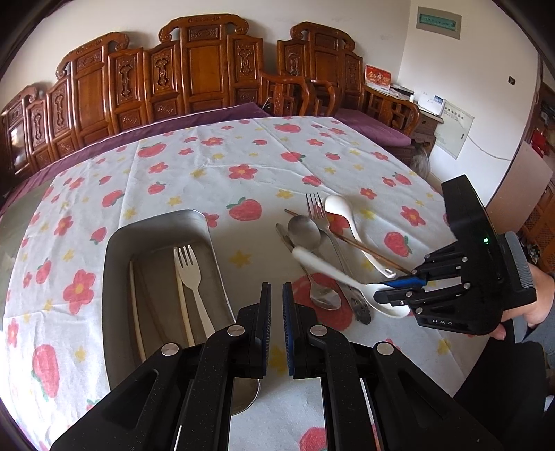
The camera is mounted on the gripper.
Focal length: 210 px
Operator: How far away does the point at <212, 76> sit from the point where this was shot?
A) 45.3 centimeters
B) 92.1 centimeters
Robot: B
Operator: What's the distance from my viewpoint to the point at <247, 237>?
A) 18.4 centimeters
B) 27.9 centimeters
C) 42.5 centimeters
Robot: B
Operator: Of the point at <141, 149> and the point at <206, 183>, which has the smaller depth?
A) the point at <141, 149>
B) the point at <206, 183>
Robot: B
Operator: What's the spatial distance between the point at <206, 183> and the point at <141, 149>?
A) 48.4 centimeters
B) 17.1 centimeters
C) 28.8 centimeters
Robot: C
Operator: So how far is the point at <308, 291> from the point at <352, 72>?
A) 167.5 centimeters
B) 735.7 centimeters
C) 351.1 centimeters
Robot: A
